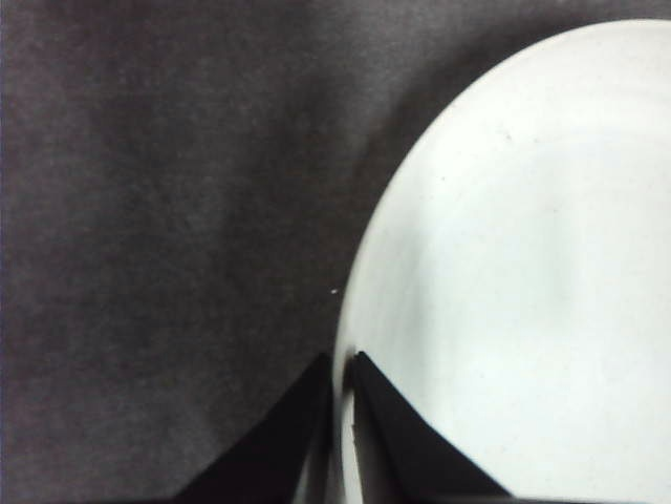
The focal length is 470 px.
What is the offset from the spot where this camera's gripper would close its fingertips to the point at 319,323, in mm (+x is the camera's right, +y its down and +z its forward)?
(-8, -9, 14)

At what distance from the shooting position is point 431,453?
77mm

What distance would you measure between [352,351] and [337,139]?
0.202 ft

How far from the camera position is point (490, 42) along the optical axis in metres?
0.149

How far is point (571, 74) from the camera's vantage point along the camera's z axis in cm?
14.1

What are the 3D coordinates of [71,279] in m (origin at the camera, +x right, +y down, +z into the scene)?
(-0.071, 0.007, 0.125)

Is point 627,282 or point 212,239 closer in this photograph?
point 212,239

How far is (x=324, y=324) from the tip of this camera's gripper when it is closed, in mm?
18

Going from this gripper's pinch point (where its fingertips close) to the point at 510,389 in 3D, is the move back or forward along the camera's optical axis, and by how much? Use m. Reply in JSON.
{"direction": "forward", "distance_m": 0.020}

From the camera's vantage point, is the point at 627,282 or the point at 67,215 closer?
the point at 67,215

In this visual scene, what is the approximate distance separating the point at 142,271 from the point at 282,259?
3.8cm

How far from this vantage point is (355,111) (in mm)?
141

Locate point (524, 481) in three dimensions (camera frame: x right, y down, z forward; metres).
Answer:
(0.054, 0.068, 0.143)

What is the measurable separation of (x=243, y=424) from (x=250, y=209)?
0.197 ft

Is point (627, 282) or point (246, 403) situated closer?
point (246, 403)

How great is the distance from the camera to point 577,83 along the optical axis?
14.3 cm

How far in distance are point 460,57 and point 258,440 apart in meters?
0.124

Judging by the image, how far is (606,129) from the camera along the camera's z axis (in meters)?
0.151

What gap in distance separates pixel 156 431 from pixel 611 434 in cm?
13.6

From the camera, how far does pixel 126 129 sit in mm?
129

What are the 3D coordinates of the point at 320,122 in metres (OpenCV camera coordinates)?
(-0.007, -0.038, 0.139)

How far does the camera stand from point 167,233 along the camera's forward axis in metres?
0.130

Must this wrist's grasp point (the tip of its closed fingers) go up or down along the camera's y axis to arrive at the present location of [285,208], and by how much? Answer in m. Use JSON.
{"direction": "up", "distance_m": 0.042}

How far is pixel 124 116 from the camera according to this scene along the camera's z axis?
129mm
